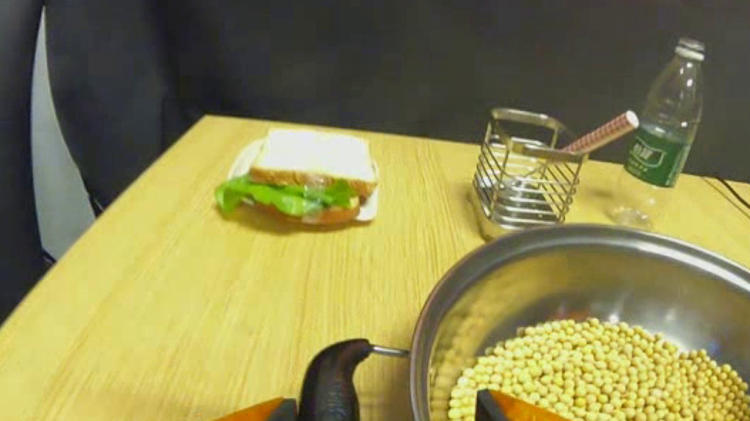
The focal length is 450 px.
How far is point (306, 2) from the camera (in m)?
0.598
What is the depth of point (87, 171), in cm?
61.8
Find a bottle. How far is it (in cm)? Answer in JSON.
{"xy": [672, 104], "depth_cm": 38.5}
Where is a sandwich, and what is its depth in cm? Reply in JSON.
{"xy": [310, 175], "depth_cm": 35.9}
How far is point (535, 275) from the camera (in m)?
0.248
